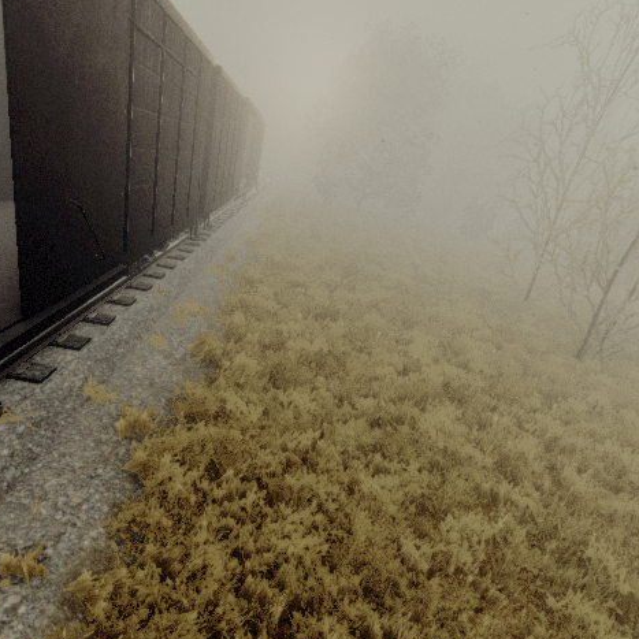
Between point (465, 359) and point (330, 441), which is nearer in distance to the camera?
point (330, 441)

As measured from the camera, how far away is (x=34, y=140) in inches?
145

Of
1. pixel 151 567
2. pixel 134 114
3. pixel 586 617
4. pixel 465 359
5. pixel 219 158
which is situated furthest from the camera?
pixel 219 158

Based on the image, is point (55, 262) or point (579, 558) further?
point (579, 558)

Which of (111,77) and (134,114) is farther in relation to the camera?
(134,114)

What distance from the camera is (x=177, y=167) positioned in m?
8.42

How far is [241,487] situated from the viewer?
4814 mm

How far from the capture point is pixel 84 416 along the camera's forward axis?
16.3ft

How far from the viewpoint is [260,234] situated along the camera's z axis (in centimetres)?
1878

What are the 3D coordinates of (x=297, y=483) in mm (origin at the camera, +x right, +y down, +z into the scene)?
(-257, 1833, 4744)

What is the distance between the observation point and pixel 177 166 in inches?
331

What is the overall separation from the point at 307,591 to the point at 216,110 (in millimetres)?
11439

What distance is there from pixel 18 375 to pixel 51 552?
2.66 metres

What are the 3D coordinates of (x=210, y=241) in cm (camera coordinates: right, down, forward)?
(-383, -265, 1509)

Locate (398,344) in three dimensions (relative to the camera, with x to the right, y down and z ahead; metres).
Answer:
(1.79, 0.60, 10.22)

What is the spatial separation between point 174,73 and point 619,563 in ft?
30.3

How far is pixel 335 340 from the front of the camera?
890cm

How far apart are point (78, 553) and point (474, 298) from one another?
49.2 feet

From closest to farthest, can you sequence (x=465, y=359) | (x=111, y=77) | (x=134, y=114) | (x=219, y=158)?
(x=111, y=77)
(x=134, y=114)
(x=465, y=359)
(x=219, y=158)

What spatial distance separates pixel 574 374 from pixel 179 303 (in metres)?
9.18

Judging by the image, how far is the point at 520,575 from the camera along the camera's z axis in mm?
4496
